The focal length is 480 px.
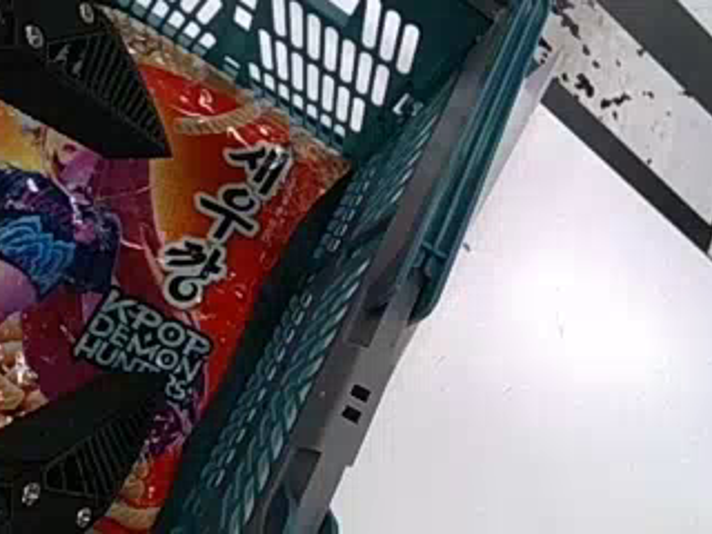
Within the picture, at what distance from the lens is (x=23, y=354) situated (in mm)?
209

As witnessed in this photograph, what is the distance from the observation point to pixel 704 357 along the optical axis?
38.2 cm

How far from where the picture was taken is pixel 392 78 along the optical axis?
225 millimetres

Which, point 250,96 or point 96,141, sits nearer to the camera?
point 96,141

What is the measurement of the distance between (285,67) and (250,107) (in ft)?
0.102

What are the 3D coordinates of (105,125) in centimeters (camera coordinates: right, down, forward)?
(-8.9, -5.0, 16.7)

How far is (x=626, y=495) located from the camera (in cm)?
33.3

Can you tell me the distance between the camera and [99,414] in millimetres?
155

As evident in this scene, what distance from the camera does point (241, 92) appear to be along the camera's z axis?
0.868 feet

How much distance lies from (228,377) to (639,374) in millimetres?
293

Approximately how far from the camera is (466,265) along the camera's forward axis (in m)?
0.321

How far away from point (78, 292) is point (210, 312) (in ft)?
0.201

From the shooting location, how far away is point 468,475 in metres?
0.295

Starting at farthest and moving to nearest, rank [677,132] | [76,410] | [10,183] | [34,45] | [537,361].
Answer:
[677,132] → [537,361] → [10,183] → [76,410] → [34,45]

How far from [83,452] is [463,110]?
161mm

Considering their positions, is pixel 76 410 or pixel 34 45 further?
pixel 76 410

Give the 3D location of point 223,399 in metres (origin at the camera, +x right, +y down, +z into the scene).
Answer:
(-0.067, 0.067, 0.240)

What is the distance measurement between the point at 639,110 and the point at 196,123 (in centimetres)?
182.6

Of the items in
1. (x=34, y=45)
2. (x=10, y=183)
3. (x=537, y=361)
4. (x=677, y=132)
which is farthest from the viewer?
(x=677, y=132)

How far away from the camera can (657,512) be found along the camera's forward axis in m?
0.340

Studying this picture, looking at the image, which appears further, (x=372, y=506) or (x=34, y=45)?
(x=372, y=506)

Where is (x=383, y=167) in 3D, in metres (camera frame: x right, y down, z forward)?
(0.013, -0.047, 0.231)

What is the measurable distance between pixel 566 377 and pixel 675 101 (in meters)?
1.870
